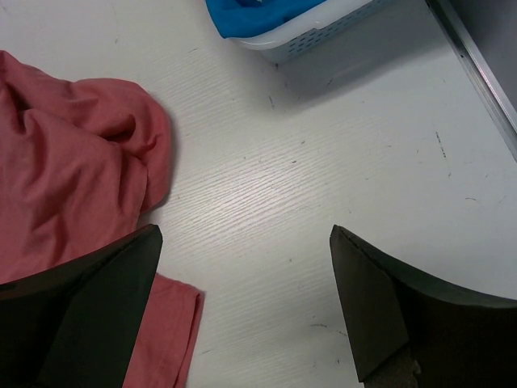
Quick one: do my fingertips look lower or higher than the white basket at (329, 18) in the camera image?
lower
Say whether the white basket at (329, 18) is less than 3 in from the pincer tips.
nope
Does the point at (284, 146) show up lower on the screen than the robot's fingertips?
nope
